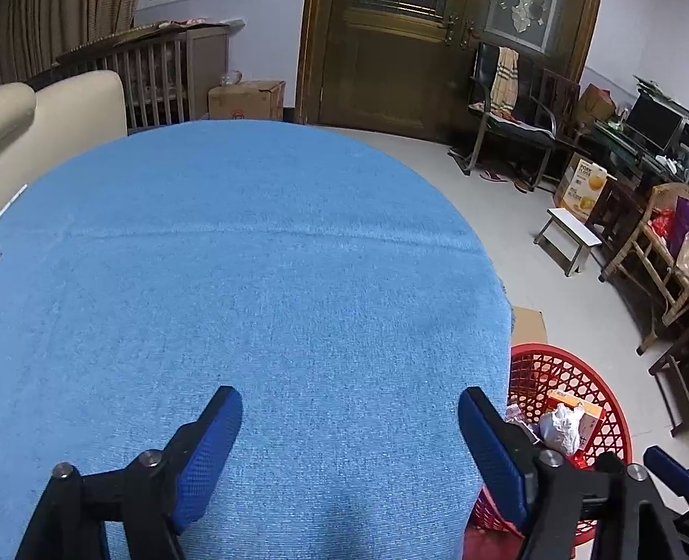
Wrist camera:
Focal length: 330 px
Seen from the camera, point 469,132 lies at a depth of 241.7 centimetres.
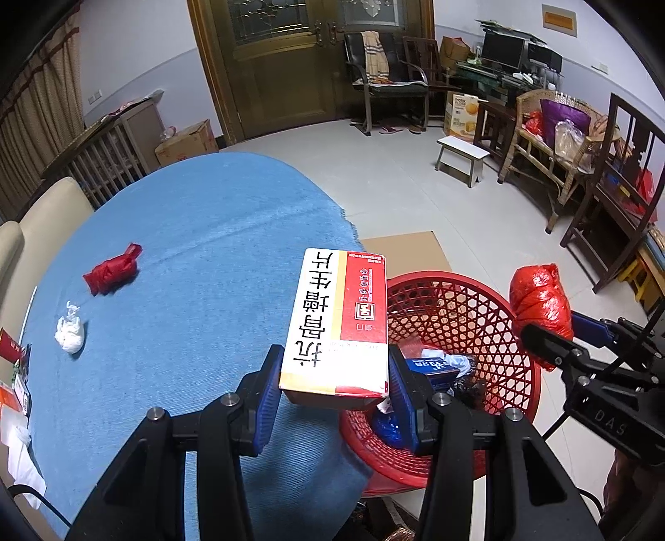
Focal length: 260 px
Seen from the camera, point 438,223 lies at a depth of 114.3 centimetres.
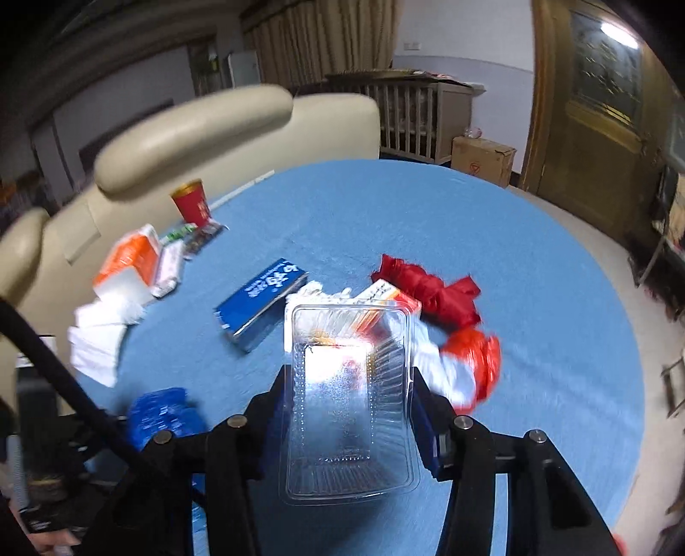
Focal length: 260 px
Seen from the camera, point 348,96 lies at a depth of 65.9 centimetres.
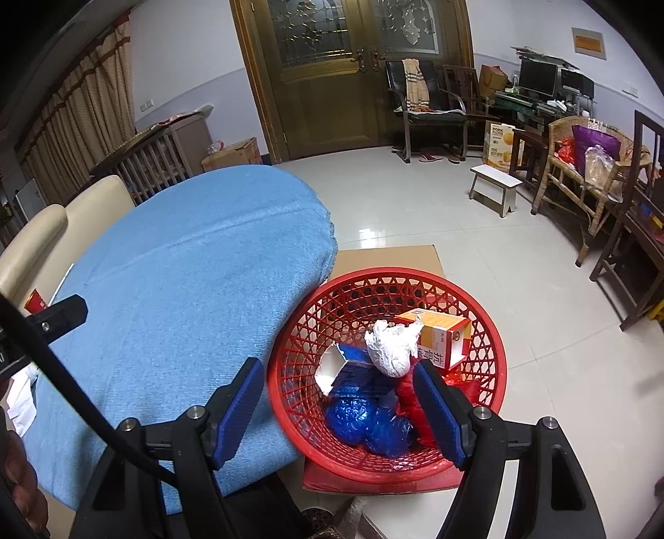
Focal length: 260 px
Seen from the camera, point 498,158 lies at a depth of 157.7 centimetres.
